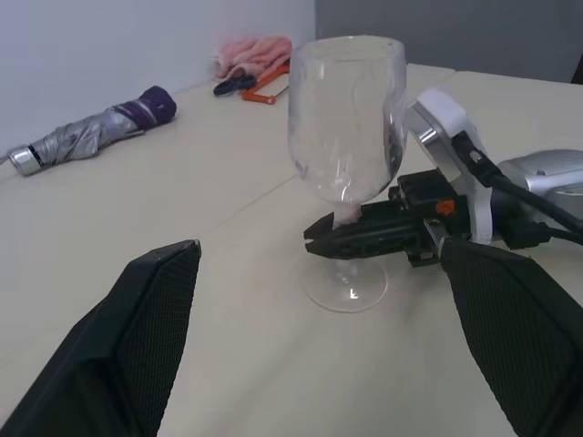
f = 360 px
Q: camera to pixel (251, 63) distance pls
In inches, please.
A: approx. 28.1 inches
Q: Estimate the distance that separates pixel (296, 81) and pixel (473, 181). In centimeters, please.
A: approx. 11.5 centimeters
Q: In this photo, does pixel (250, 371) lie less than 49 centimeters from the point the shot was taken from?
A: yes
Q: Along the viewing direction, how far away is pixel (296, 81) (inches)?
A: approx. 6.8 inches
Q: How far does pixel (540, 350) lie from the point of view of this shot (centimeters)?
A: approx. 6.4 centimeters
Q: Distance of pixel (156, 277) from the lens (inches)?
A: approx. 2.9 inches
